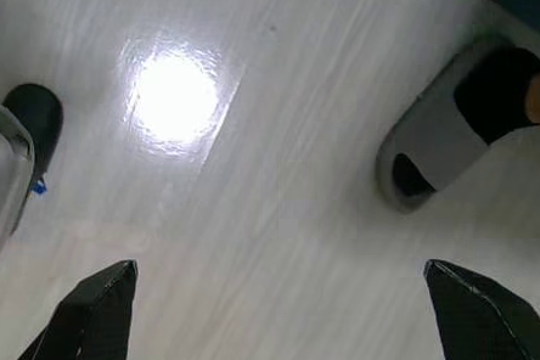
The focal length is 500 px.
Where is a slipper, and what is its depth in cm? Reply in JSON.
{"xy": [432, 145], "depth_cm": 60.5}
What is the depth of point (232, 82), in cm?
57.3
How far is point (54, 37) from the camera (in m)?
0.519
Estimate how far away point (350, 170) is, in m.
0.639
